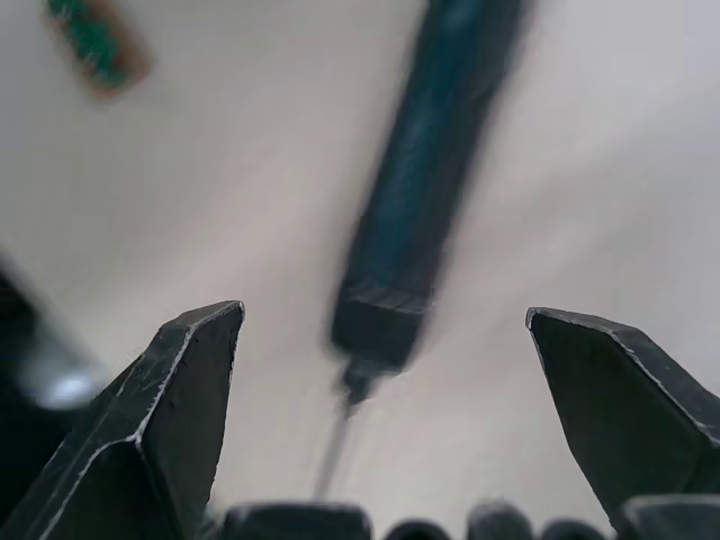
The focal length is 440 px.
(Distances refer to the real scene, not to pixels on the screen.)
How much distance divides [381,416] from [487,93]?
0.14 m

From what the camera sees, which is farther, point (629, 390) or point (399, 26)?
point (399, 26)

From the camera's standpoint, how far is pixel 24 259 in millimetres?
200

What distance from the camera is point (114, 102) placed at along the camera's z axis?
190mm

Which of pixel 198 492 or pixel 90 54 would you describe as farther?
pixel 90 54

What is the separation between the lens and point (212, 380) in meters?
0.08

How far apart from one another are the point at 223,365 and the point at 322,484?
0.427ft

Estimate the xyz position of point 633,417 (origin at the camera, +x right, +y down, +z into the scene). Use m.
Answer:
(0.042, 0.024, 0.069)

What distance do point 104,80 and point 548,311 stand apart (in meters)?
0.20

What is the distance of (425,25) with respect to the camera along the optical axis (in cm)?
17.8

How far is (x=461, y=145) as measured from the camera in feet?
0.58

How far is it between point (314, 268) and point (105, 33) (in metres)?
0.13

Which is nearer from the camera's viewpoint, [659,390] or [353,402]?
[659,390]

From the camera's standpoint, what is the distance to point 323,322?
19.0 cm

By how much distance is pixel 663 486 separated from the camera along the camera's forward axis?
0.06 m

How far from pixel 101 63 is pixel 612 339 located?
21.6 cm

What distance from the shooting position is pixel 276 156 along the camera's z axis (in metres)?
0.19

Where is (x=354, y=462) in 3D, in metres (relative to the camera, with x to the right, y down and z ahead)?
(-0.004, 0.085, 0.191)

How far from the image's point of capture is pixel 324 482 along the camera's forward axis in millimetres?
193

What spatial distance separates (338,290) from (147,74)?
0.12 meters

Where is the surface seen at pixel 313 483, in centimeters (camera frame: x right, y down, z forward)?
(-2.3, 9.5, 19.4)
